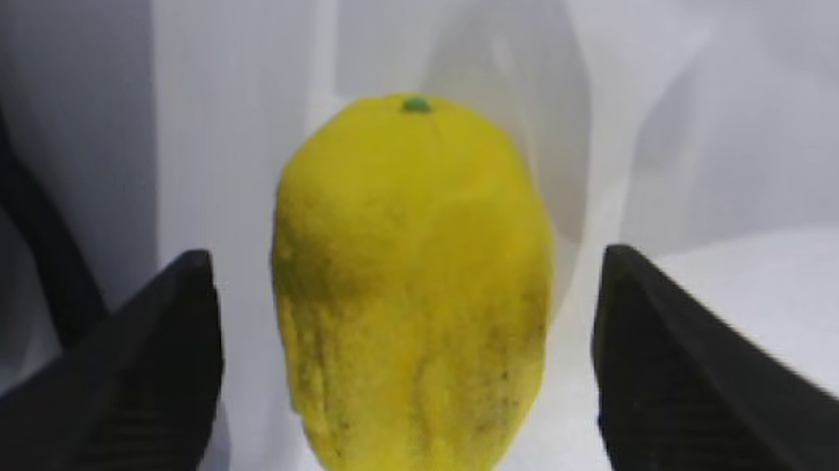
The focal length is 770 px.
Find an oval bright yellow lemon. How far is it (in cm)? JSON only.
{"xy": [414, 301], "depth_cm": 11.7}
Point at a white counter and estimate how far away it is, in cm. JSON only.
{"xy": [691, 26], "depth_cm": 12.3}
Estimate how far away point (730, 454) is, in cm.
7.6
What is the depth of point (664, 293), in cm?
10.2
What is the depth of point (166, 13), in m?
0.173
